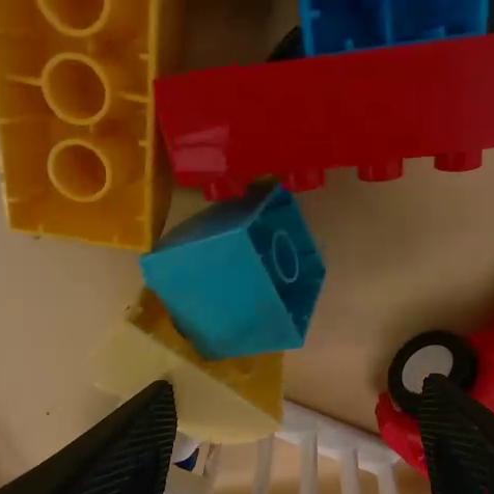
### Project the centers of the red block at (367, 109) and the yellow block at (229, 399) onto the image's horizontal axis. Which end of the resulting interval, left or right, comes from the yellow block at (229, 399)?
left

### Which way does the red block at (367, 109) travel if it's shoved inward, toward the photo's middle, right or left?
left

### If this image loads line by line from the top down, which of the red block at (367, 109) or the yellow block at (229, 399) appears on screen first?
the red block

